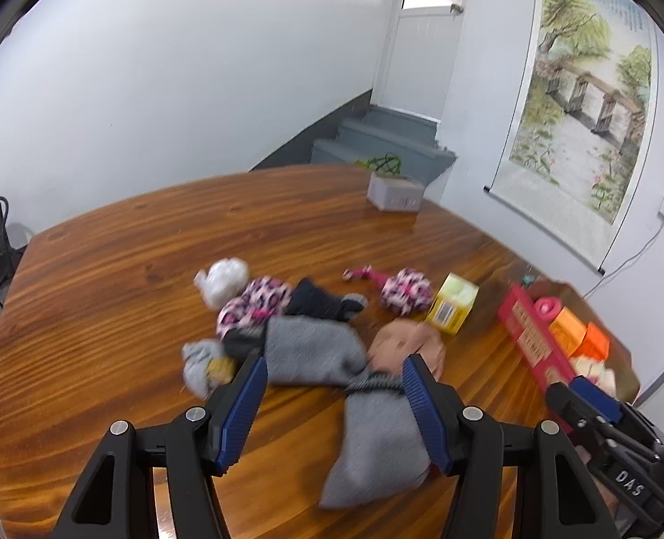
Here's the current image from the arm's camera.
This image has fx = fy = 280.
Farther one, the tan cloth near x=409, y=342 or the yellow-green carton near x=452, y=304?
The yellow-green carton.
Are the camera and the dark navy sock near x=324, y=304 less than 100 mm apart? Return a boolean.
False
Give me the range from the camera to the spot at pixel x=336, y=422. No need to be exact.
About 209 mm.
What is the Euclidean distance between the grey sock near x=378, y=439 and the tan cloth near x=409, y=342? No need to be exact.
About 83 mm.
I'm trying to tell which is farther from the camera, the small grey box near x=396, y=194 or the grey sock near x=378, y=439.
The small grey box.
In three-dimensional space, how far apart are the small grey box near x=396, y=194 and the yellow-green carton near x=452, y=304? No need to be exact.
About 337 mm.
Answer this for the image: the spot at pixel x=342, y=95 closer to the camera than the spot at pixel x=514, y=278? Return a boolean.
False
